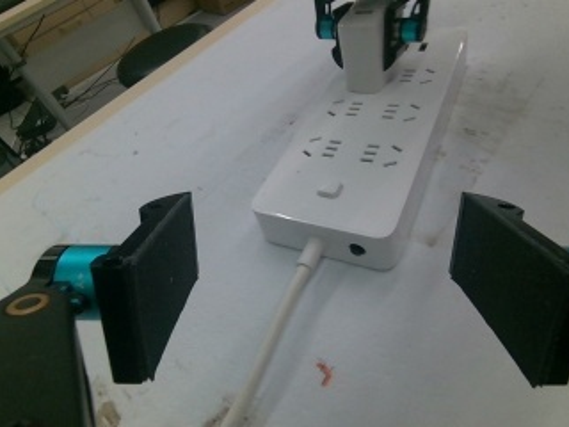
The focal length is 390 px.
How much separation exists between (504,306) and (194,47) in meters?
0.541

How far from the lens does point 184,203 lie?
0.100 metres

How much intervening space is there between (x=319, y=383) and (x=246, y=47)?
39.0 centimetres

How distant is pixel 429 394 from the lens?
0.167 m

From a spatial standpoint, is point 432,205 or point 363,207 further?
point 432,205

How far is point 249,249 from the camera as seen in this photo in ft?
0.812

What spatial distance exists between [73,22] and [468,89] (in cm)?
187.7

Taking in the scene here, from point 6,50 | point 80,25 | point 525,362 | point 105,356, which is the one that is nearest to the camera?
point 525,362

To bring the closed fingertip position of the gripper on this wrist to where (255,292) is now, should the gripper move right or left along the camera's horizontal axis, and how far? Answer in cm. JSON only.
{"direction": "left", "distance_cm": 2.8}

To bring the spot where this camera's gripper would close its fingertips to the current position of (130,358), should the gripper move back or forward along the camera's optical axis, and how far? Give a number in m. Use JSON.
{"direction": "back", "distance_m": 0.037}

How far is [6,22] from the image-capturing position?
1.095m

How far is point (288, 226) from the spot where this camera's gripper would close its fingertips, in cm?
10.7

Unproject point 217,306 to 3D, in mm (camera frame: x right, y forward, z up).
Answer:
(-39, 226, -55)

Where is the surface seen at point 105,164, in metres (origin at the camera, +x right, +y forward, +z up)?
(-0.166, 0.361, 0.046)

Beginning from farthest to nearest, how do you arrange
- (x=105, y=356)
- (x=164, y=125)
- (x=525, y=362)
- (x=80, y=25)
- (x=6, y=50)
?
(x=80, y=25) → (x=6, y=50) → (x=164, y=125) → (x=105, y=356) → (x=525, y=362)

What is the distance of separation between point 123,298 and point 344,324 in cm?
14.5

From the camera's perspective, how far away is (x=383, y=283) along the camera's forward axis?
20.7 centimetres

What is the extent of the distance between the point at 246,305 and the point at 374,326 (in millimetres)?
73

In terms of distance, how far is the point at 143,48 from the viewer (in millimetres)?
1190

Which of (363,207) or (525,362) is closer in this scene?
(525,362)

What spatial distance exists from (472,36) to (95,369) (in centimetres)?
39.1

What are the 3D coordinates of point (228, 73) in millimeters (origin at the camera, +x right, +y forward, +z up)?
(-60, 418, 151)

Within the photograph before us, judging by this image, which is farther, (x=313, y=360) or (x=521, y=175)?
(x=521, y=175)

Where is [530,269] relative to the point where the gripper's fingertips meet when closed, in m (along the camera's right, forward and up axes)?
(0.039, -0.035, -0.004)

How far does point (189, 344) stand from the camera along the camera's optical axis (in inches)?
8.44

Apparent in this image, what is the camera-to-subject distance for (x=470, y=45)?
0.334 metres

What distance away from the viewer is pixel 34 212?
34.0 cm
